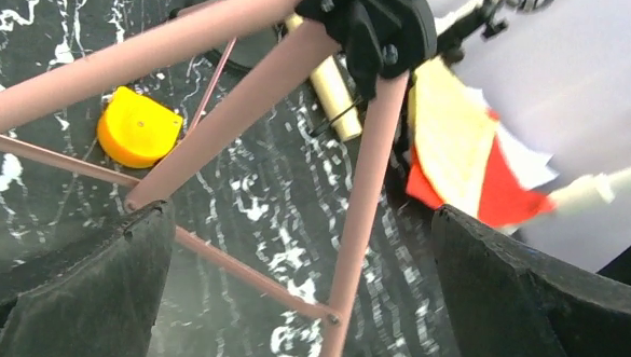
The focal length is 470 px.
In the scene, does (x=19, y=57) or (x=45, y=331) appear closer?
(x=45, y=331)

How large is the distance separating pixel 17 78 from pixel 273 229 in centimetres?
23.3

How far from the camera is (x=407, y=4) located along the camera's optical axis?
15.6 cm

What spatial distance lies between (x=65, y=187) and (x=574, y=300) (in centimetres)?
32.2

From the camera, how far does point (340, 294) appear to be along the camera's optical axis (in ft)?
0.824

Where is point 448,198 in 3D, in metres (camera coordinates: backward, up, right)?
(-0.568, -0.024, 0.160)

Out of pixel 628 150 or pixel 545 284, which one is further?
pixel 628 150

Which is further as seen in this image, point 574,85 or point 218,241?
point 574,85

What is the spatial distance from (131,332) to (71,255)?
0.093 feet

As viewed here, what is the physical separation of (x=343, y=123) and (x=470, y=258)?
0.420 metres

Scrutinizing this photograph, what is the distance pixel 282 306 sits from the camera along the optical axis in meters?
0.395

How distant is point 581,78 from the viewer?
2.434ft

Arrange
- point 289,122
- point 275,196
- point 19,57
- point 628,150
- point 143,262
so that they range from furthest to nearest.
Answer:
point 628,150 > point 289,122 > point 275,196 > point 19,57 > point 143,262

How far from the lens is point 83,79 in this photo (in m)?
0.159

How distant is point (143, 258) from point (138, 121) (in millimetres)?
253

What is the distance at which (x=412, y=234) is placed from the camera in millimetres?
562

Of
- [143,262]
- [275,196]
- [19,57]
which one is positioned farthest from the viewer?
[275,196]

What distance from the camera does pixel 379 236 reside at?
1.701 feet

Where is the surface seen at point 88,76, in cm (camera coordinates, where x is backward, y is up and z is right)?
(-15.9, 3.6, -7.9)

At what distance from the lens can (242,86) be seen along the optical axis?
216 millimetres

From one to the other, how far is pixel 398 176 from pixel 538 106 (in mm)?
358

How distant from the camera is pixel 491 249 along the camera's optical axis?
10.5cm

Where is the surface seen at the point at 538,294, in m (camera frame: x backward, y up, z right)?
(-0.084, -0.021, 0.040)
